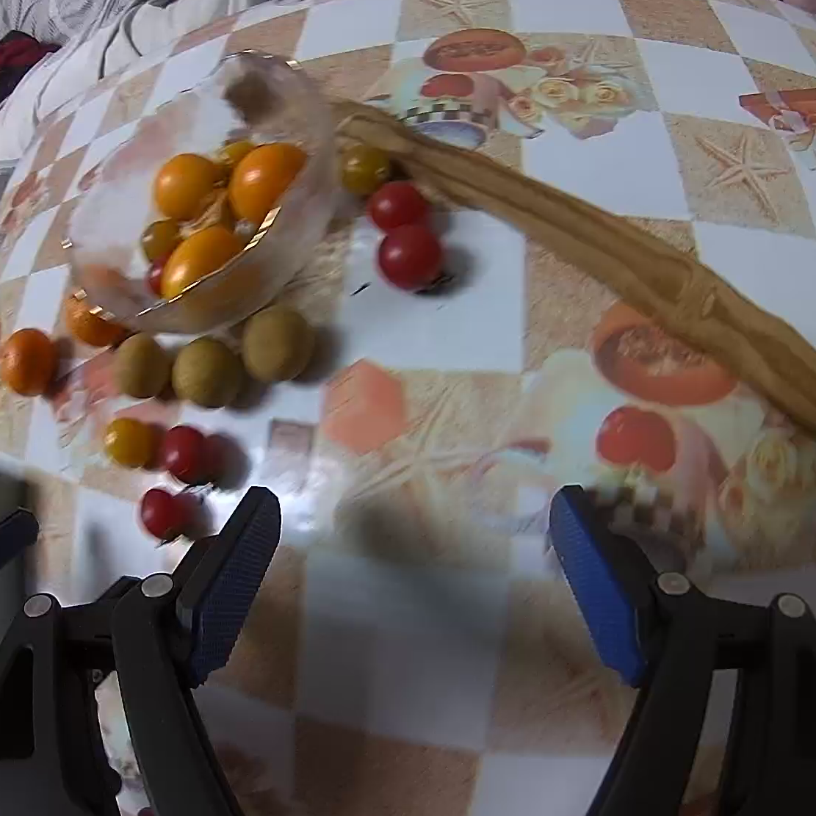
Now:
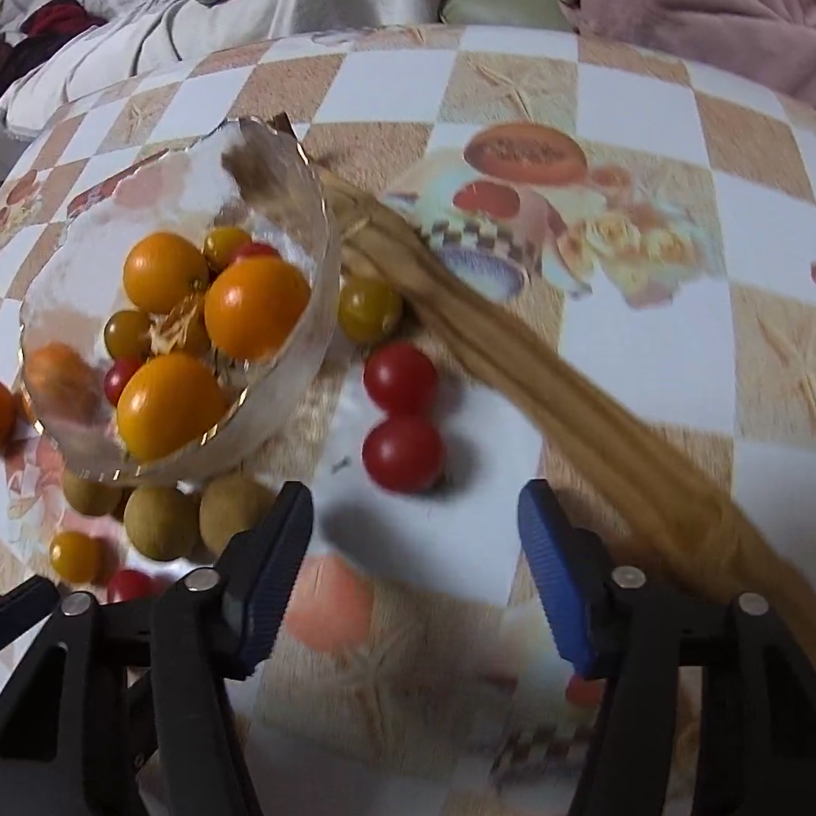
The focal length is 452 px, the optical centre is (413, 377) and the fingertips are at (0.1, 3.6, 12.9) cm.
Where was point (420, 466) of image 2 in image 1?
[424, 261]
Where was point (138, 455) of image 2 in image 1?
[186, 292]
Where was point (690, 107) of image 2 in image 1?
out of view
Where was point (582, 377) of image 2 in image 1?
[549, 187]
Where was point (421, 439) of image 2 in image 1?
[423, 242]
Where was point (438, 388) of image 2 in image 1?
[431, 214]
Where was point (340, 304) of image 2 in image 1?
[340, 170]
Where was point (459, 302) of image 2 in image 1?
[437, 152]
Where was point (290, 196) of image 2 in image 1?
[288, 107]
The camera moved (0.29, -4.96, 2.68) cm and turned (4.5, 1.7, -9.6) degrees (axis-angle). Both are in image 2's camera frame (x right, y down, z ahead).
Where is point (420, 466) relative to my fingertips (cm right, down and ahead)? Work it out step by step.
In image 1: (424, 261)
Lens distortion: small
Without the rotation = (424, 261) rotated by (-4.5, -1.7, 9.6) degrees = (426, 300)
Parallax in y = 300 − 466 = -166 px
Pixels from centre = 300 − 377 = -77 px
Depth = (focal length × move down − pixels from centre × move ahead) / parallax = (452 × (-4.96) − (-77) × 2.68) / (-166) = (-2241.92 − (-206.36)) / (-166) = -2035.56 / (-166) = 12.3 cm
Right of the camera = (x − centre x) × depth / focal length = (420 − 413) × 12.3 / 452 = 0.2 cm
Down from the camera = (y − centre y) × depth / focal length = (466 − 377) × 12.3 / 452 = 2.4 cm
Offset = (right, down, depth) − fingertips = (0.2, 2.4, 12.3) − (0.1, 3.6, 12.9) = (0.1, -1.2, -0.6) cm
Would the fingertips close on that exact spot? maybe
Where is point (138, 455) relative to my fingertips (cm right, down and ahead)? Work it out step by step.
In image 1: (186, 292)
Lens distortion: too large to triangulate
Estimated depth ≈ 11.9 cm
Right of the camera ≈ -8.5 cm
Down from the camera ≈ 2.4 cm
Offset = (right, down, depth) − fingertips = (-8.5, 2.4, 11.9) − (0.1, 3.6, 12.9) = (-8.6, -1.2, -1.0) cm
Would the fingertips close on that exact spot? no
